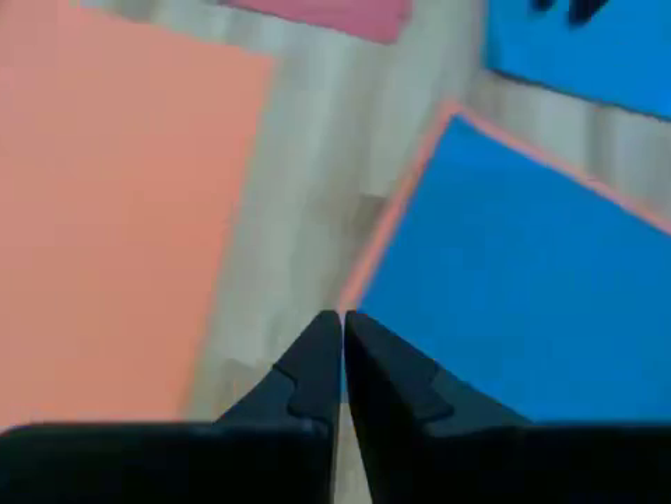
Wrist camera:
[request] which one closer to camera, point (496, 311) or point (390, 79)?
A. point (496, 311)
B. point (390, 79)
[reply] A
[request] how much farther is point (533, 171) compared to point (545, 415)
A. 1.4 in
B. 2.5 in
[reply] B
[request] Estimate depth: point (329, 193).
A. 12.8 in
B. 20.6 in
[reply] A
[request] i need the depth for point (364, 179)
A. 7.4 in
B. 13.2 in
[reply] B
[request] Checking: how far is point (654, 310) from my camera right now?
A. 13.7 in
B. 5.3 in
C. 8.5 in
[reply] A
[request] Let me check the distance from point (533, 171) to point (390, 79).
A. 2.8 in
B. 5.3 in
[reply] B
